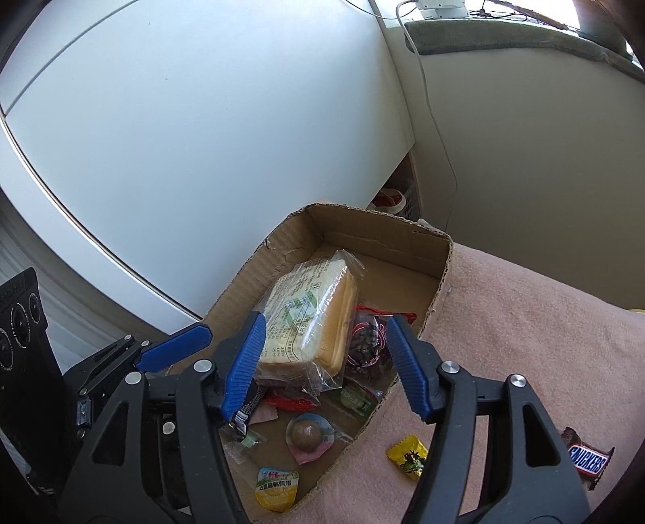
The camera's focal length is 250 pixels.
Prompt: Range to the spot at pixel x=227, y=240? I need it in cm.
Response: 30.6 centimetres

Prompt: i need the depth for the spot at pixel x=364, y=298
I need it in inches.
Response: 9.2 inches

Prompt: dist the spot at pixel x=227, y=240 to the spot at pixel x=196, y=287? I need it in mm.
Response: 74 millimetres

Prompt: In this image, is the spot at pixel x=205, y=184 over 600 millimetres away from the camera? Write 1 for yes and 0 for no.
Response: 0

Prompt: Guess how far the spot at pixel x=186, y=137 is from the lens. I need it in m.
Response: 0.223 metres

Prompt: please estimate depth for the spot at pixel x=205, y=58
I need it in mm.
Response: 195 millimetres

